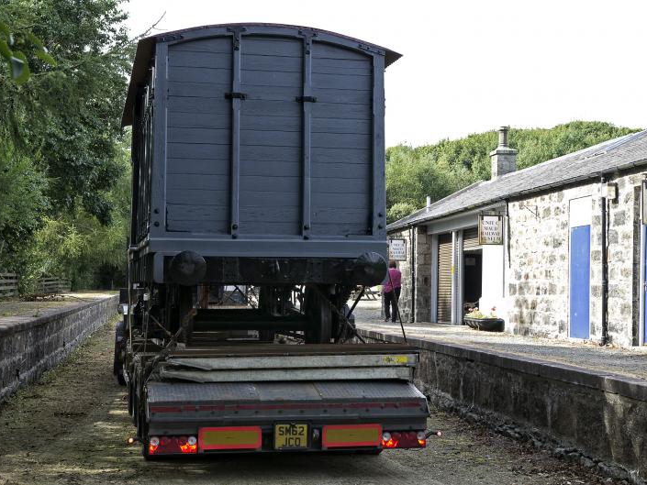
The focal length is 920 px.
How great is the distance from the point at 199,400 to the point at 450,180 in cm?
7125

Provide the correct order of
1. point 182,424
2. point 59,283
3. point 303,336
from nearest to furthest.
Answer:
point 182,424
point 303,336
point 59,283

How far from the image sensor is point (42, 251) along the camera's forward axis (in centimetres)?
3955

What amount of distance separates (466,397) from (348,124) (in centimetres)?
352

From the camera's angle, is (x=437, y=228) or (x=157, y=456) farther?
(x=437, y=228)

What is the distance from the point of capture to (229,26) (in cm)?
740

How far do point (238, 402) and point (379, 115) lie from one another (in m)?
2.79

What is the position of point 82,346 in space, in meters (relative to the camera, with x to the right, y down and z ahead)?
(-5.04, 2.17, 19.23)

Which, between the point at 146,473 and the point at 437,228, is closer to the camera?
the point at 146,473

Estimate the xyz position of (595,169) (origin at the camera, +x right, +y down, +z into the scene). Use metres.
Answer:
(4.97, -1.34, 16.79)

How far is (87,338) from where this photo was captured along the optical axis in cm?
2118

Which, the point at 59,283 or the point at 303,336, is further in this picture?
the point at 59,283

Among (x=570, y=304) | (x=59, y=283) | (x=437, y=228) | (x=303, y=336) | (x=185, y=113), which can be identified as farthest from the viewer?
(x=59, y=283)

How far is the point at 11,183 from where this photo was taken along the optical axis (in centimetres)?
1621

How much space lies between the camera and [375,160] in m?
7.64

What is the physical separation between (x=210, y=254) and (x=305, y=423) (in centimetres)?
169

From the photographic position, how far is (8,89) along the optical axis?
39.0ft

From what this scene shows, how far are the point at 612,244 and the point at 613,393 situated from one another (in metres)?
10.2

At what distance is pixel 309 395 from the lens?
6485 mm

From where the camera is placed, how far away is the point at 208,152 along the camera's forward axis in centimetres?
734

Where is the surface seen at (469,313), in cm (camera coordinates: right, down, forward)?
(371, 180, 2336)

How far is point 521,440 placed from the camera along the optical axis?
8.05 meters

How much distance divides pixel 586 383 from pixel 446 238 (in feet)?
62.8
